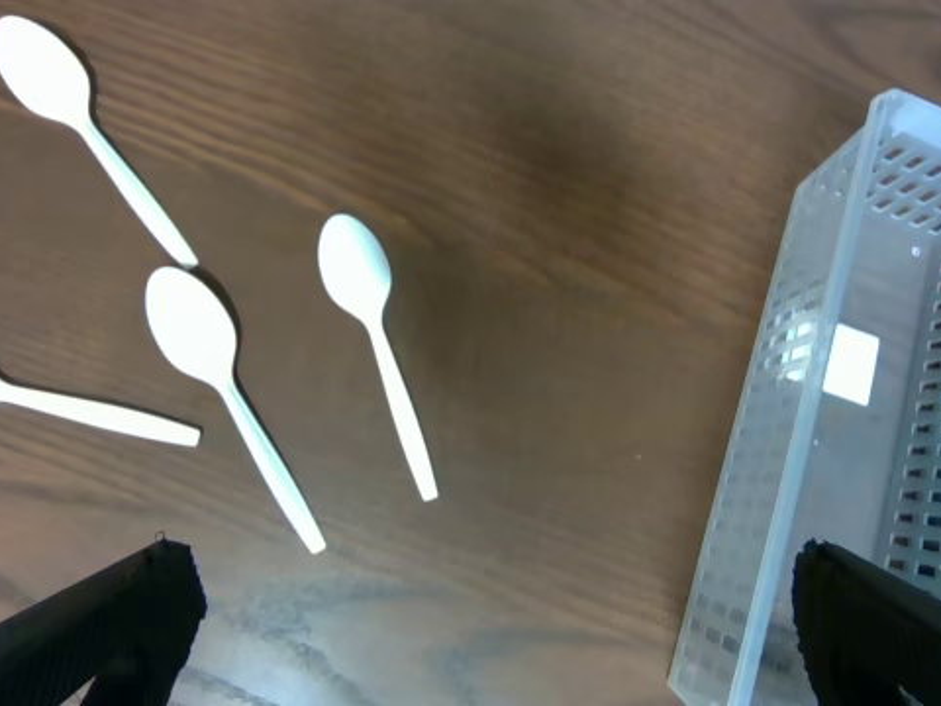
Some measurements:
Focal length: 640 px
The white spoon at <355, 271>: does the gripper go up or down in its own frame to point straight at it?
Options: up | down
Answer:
down
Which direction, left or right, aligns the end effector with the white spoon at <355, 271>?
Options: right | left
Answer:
left
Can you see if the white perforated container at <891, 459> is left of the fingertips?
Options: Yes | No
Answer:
No
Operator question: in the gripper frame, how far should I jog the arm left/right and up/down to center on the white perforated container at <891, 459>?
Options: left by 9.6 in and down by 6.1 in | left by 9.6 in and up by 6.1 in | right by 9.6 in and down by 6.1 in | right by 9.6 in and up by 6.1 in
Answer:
right by 9.6 in and down by 6.1 in
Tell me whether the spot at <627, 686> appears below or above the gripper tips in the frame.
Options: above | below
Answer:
below
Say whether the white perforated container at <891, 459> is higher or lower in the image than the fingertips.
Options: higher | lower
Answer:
higher
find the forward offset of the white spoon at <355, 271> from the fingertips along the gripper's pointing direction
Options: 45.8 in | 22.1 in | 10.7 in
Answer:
10.7 in
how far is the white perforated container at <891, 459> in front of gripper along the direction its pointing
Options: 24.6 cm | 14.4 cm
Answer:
24.6 cm
